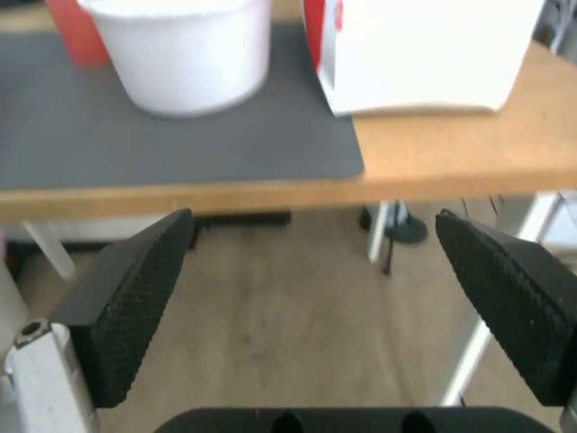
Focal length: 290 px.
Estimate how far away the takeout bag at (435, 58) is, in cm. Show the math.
Actual span ~ 22.7 cm
Endpoints: (312, 58), (523, 58)
Apparent span = 523 - 312 = 211 px
Depth = focal length * actual span / apparent span = 290 * 22.7 / 211 = 31.2 cm
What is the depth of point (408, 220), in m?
1.36
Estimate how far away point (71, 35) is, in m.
0.42
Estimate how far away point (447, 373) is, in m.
0.63
